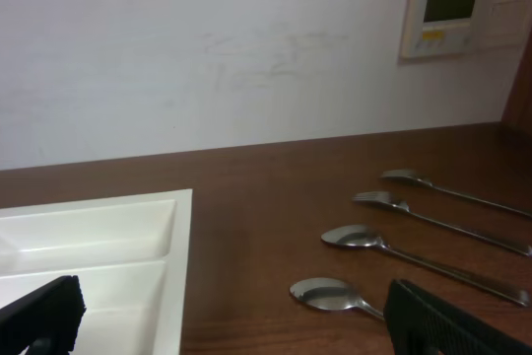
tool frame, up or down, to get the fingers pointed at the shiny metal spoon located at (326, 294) To aim directly at the shiny metal spoon located at (326, 294), the end effector must shift, in its own frame, down.
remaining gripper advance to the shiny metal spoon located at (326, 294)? About 16 centimeters, forward only.
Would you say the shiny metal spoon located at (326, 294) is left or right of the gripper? For the shiny metal spoon located at (326, 294), it's right.
